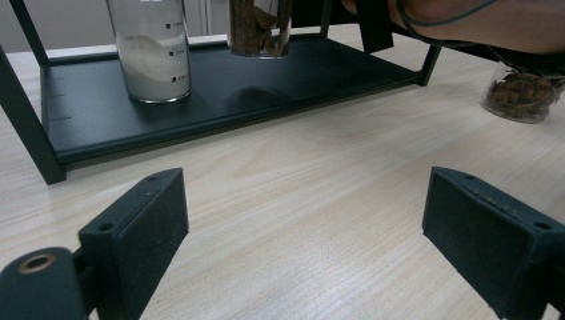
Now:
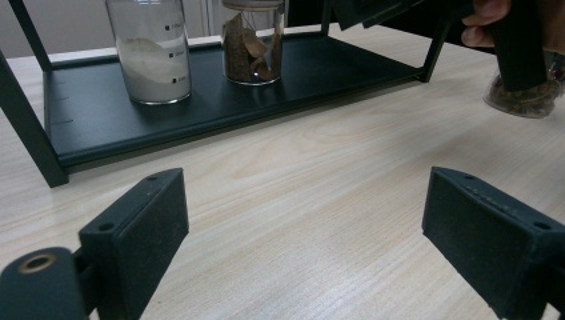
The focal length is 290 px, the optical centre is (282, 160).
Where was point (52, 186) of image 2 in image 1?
[49, 183]
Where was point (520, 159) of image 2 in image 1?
[516, 163]
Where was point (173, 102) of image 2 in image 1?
[173, 100]
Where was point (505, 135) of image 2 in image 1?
[502, 139]
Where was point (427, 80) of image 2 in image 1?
[424, 84]
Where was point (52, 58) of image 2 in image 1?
[50, 53]
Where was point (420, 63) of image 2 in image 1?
[418, 66]
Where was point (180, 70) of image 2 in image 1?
[180, 68]
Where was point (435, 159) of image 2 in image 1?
[433, 162]
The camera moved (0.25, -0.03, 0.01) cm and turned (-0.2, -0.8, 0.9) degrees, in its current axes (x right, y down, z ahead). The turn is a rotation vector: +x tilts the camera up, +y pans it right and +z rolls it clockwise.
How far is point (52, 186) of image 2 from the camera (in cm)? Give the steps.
Match in image 1: (49, 183)
Lens distortion: small
Without the rotation = (49, 183) rotated by (0.2, 0.8, -0.9) degrees = (56, 185)
Parallax in x = 56 - 52 = 4 px, too small to triangulate
Estimated depth ≈ 17.8 cm
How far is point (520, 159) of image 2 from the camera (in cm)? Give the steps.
Match in image 1: (516, 163)
Lens distortion: small
Without the rotation = (516, 163) rotated by (0.2, 0.8, -0.9) degrees = (523, 158)
Parallax in x = 523 - 520 = 3 px, too small to triangulate
Estimated depth ≈ 23.4 cm
